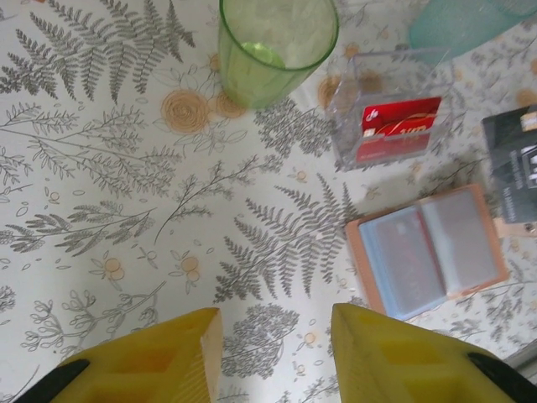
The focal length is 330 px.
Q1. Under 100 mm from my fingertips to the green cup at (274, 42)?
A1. no

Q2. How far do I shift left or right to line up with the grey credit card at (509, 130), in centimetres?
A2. It comes to 16.4 cm right.

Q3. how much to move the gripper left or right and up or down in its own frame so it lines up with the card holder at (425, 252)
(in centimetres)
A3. It's 14.6 cm right and 10.8 cm down.

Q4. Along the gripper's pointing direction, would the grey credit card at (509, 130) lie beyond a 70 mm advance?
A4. yes

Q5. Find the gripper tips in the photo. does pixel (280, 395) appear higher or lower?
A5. In the photo, pixel (280, 395) appears lower than the gripper tips.

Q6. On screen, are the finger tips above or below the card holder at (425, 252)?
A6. The finger tips appear below the card holder at (425, 252) in the image.

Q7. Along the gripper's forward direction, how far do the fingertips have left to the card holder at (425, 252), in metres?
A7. 0.191 m or so.

